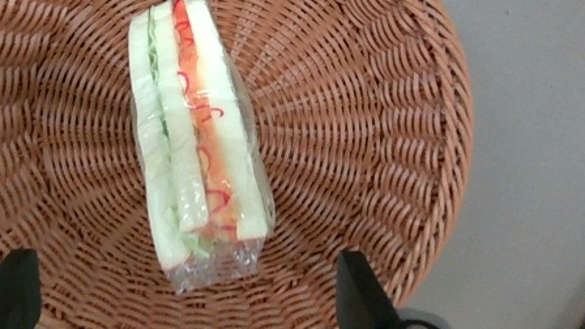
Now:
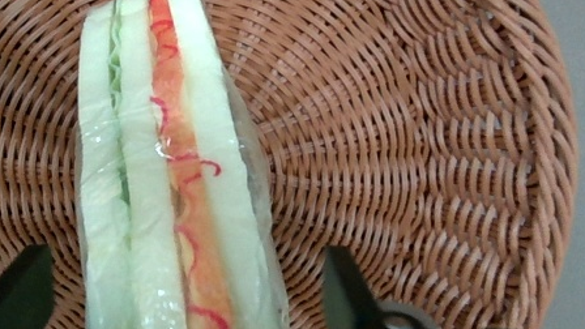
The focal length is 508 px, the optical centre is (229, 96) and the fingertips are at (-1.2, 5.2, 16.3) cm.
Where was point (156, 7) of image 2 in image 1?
[177, 12]
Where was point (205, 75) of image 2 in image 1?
[213, 56]
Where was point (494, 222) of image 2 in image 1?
[423, 151]
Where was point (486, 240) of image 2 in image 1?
[419, 165]
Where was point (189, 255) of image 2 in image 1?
[206, 162]
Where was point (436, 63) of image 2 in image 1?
[379, 41]
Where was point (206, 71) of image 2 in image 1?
[214, 53]
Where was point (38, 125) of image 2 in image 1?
[99, 100]
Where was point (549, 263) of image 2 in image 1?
[457, 174]
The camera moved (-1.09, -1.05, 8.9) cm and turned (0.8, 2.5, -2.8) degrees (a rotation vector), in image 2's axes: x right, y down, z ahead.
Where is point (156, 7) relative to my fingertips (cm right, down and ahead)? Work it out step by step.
Match in image 1: (177, 12)
Lens distortion: small, but there's too little parallax to triangulate reliably
Depth ≈ 16.4 cm
Right of the camera = (x - centre x) * depth / focal length = (156 - 229) * 16.4 / 508 = -2.4 cm
Down from the camera = (y - centre y) * depth / focal length = (7 - 96) * 16.4 / 508 = -2.9 cm
Offset = (right, down, depth) - fingertips = (-2.4, -2.9, 16.4) - (-1.2, 5.2, 16.3) = (-1.2, -8.1, 0.1) cm
Would the fingertips close on that exact spot? no
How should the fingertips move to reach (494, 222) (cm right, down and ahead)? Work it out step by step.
Match in image 1: (423, 151)
Lens distortion: small
Corrected for the turn = (423, 151) rotated by (-0.8, -2.5, 2.8) degrees = (395, 166)
Shift in x = 395 - 494 = -99 px
Pixels from centre = 395 - 229 = 166 px
Depth = (focal length * move right - pixels from centre * move ahead) / shift = (508 * (-1.09) - 166 * 8.9) / (-99) = (-553.72 - 1477.4) / (-99) = -2031.12 / (-99) = 20.5 cm
Right of the camera = (x - centre x) * depth / focal length = (494 - 229) * 20.5 / 508 = 10.7 cm
Down from the camera = (y - centre y) * depth / focal length = (222 - 96) * 20.5 / 508 = 5.1 cm
Offset = (right, down, depth) - fingertips = (10.7, 5.1, 20.5) - (-1.2, 5.2, 16.3) = (11.9, -0.1, 4.2) cm
Would the fingertips close on that exact spot? no
